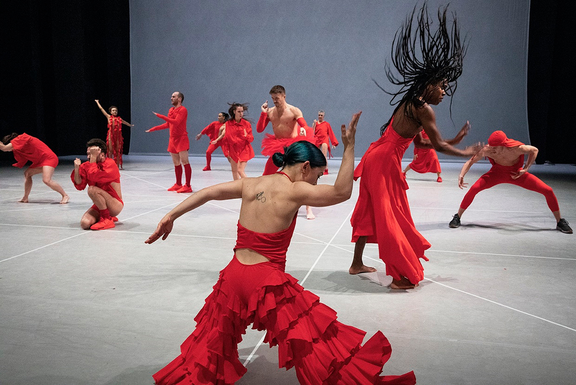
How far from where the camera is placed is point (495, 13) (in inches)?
609

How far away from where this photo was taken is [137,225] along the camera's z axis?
19.6 ft

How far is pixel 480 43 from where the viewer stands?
51.4ft

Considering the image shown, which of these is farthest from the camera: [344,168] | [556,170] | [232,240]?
[556,170]

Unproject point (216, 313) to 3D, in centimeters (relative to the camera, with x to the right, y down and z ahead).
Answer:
(-31, 53, 220)

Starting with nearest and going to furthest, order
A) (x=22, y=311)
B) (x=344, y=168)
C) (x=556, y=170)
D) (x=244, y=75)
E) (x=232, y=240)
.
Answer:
(x=344, y=168)
(x=22, y=311)
(x=232, y=240)
(x=556, y=170)
(x=244, y=75)

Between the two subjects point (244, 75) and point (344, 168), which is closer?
point (344, 168)

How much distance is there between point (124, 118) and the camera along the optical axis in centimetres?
1777

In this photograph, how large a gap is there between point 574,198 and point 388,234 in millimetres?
6305

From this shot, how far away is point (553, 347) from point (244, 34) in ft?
52.1

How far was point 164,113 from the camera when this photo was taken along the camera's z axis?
18.2 m

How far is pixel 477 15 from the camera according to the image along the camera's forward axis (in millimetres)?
15602

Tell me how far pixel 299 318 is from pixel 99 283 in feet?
7.47

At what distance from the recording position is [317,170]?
7.80ft

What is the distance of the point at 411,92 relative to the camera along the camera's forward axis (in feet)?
12.1

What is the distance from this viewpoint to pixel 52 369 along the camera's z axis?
8.15ft

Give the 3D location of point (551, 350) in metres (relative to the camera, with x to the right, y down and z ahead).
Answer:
(1.45, 0.86, 2.74)

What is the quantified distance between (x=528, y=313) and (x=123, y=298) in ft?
9.03

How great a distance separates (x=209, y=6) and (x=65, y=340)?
16217 mm

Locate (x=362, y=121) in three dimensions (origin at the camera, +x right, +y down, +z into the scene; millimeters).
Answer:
(2490, -2384, 16703)

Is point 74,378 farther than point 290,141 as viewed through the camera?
No

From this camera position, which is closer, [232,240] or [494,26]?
[232,240]

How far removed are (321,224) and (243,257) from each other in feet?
13.1
